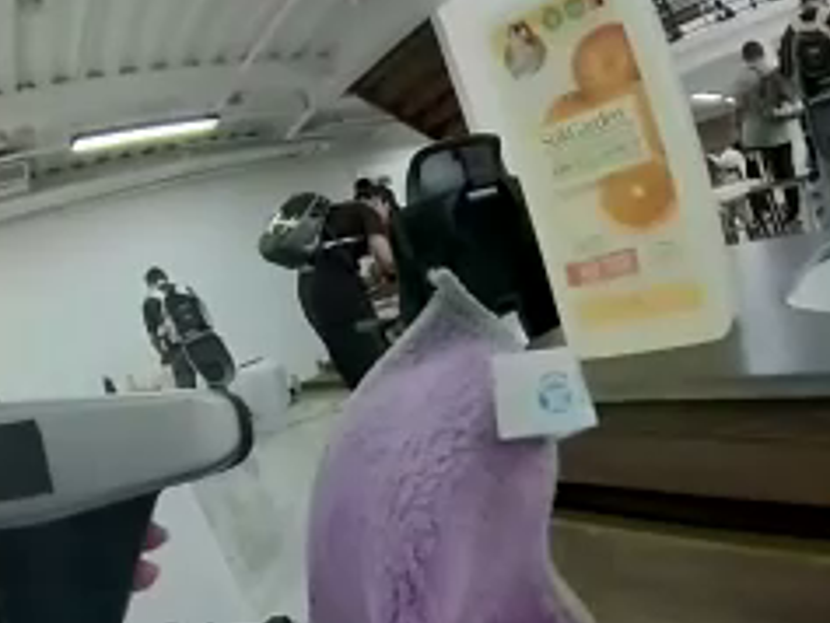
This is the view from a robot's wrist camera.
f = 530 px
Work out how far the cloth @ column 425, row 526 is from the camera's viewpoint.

It's roughly 10.3 cm from the lens.

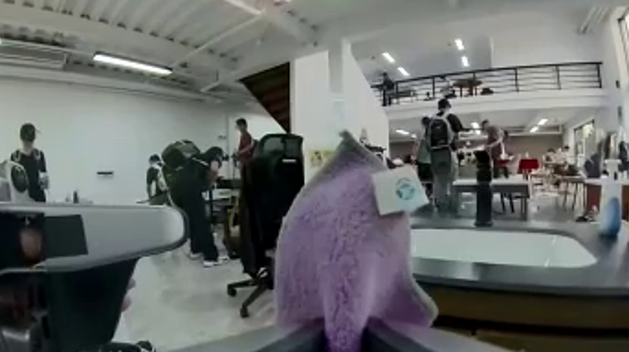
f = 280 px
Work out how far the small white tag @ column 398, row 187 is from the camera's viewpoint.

It's roughly 11.3 cm from the lens.

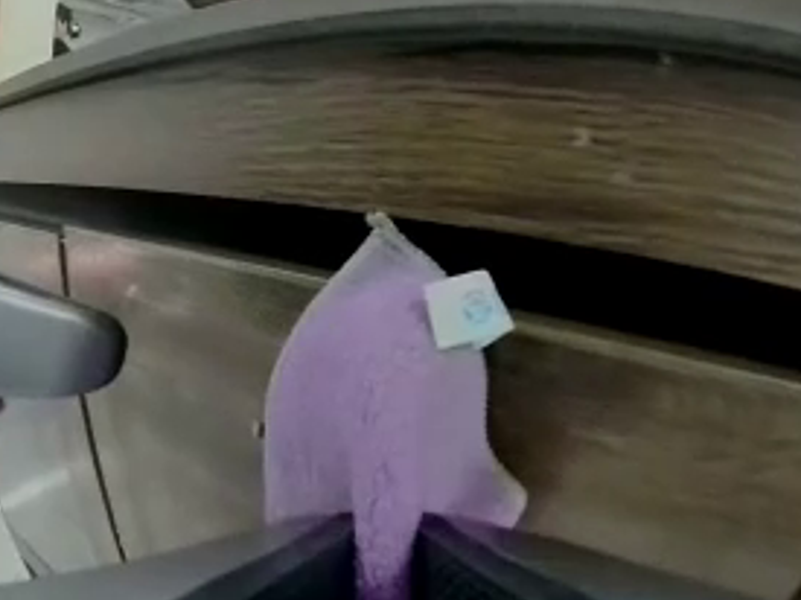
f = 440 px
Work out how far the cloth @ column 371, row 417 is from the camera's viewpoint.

It's roughly 10.3 cm from the lens.

